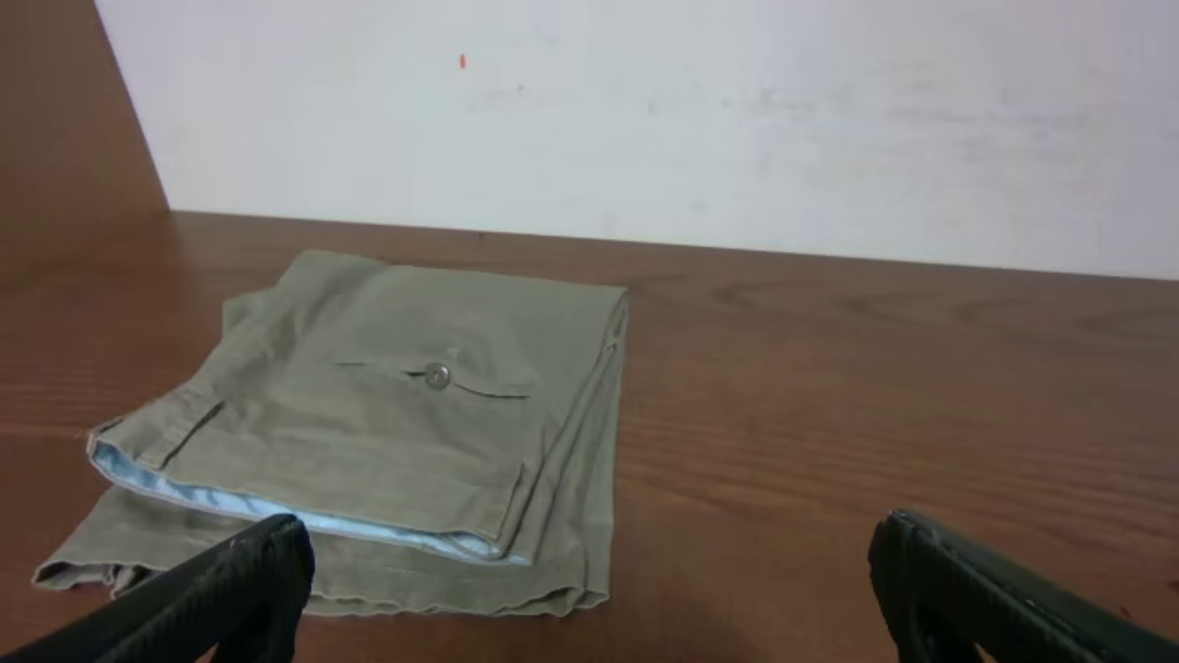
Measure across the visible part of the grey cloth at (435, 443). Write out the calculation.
True span ≈ 25.2 cm
Endpoints: (131, 414), (611, 461)
Span in the image = √((611 − 131)² + (461 − 414)²) = 482 px
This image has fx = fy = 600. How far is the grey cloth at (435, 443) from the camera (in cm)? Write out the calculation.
Distance from the camera = focal length × true span / span in the image = 600 × 25.2 / 482 = 31.4 cm
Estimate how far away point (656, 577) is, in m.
0.281
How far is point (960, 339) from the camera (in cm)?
47.0
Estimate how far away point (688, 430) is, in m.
0.371
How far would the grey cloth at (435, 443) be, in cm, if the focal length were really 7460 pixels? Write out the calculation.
Distance from the camera = focal length × true span / span in the image = 7460 × 25.2 / 482 = 390.0 cm
